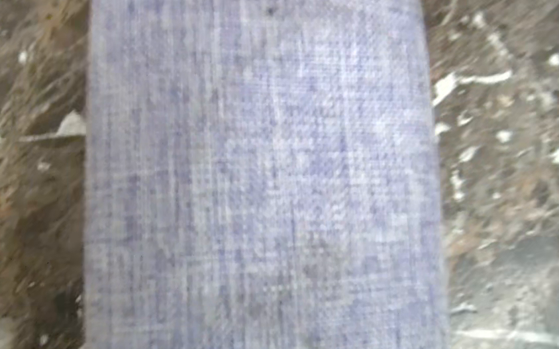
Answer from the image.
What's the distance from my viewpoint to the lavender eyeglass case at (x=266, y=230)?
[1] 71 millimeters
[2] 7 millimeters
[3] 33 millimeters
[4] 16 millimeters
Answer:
1
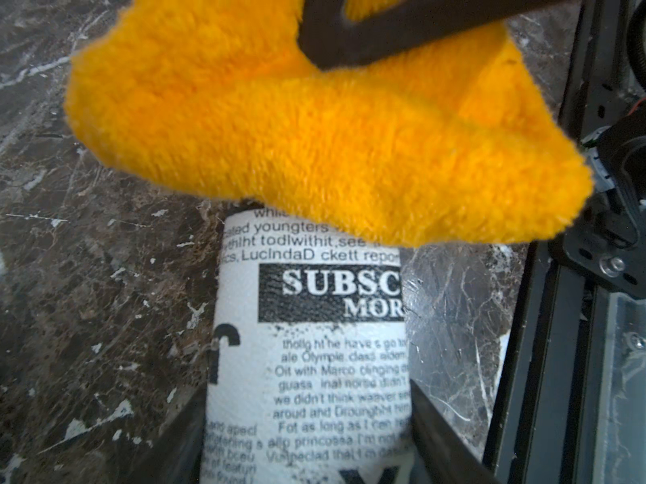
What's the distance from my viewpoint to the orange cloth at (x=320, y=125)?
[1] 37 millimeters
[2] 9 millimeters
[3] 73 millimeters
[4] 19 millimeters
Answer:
3
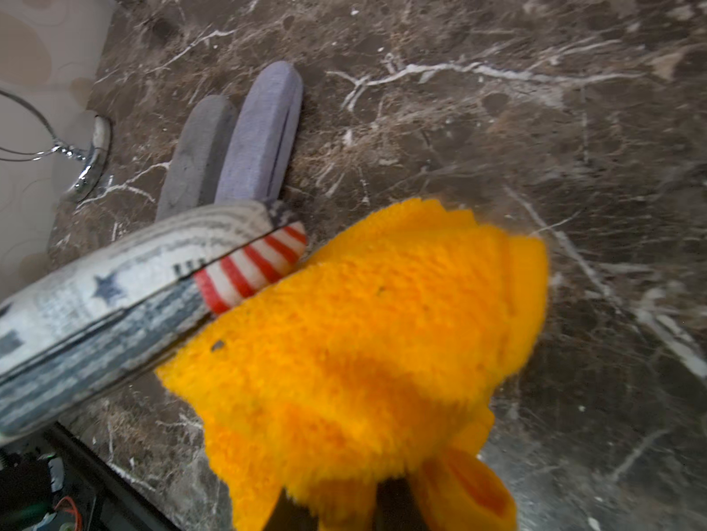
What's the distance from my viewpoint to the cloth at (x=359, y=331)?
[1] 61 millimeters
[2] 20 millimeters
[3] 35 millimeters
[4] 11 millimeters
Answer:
1
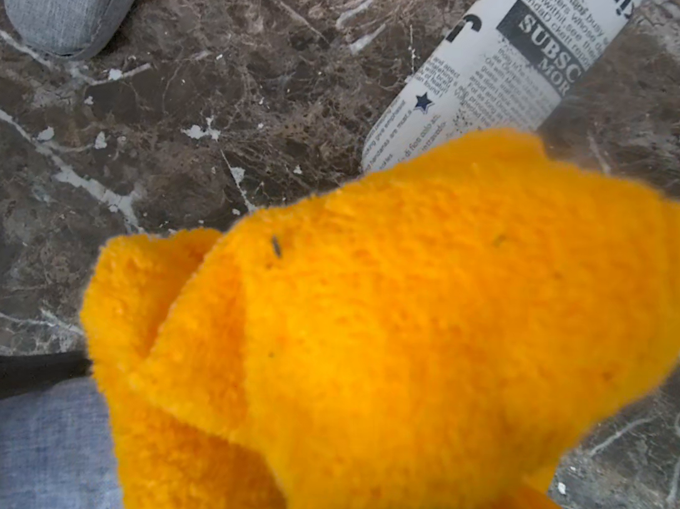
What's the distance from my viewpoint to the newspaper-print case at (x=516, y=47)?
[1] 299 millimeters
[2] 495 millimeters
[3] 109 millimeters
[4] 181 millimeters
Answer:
4
